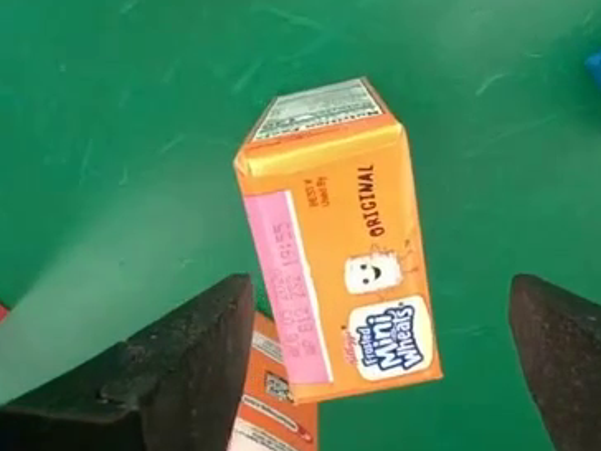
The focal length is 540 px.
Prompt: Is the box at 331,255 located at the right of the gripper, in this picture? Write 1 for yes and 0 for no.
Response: 0

